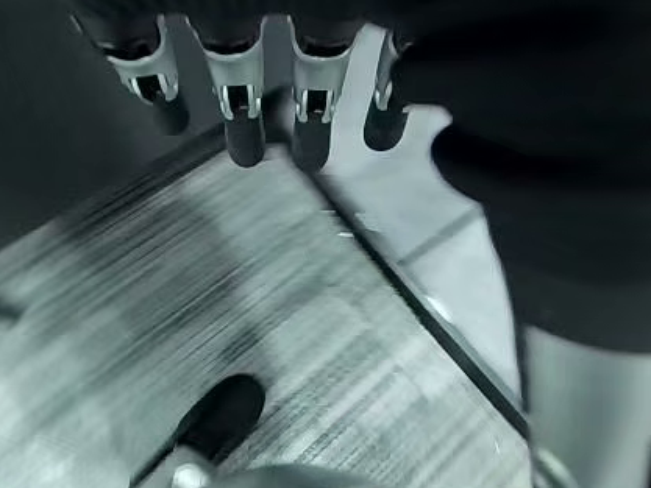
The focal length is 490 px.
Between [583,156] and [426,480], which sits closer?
[583,156]

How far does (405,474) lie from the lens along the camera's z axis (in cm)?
62.9

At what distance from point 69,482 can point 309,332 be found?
0.328m

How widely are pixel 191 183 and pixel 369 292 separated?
28.5 centimetres

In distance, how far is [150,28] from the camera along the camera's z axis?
10.7 centimetres

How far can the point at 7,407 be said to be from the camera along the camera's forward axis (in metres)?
0.541

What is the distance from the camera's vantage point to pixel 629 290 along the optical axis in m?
0.072

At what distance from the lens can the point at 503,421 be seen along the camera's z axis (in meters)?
0.675

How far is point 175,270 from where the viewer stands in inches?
24.42

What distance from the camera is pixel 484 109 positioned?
68 millimetres

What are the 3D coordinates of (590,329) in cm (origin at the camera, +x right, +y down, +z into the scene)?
(4.1, 1.3, 8.0)

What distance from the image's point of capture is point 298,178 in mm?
690

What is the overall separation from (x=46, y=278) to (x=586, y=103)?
64.6 centimetres

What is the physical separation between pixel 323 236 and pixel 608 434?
592mm

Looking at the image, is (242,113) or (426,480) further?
(426,480)

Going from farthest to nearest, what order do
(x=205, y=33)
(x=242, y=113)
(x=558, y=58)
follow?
(x=242, y=113)
(x=205, y=33)
(x=558, y=58)

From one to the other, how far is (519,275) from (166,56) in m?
0.107

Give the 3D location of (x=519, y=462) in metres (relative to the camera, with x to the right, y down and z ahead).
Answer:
(0.252, 0.287, 0.667)

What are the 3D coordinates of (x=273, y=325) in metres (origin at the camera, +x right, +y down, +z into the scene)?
(-0.068, 0.106, 0.634)

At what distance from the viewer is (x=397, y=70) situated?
0.250 ft

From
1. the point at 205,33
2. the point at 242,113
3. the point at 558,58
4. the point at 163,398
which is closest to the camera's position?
the point at 558,58

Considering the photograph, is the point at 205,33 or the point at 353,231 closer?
the point at 205,33

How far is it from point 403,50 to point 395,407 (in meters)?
0.626
